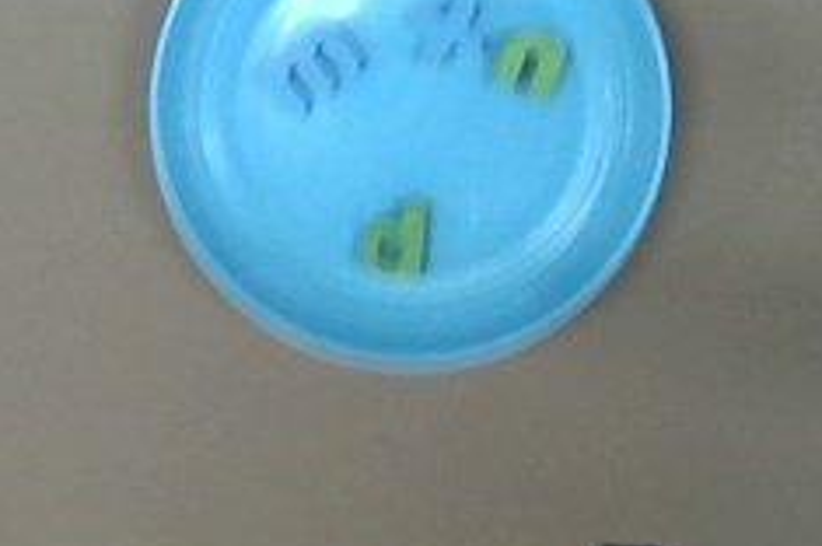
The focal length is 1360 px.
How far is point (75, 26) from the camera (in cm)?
55.6
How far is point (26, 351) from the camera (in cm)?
57.5
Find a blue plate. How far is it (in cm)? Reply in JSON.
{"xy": [414, 92], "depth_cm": 53.7}
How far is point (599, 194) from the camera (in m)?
0.53
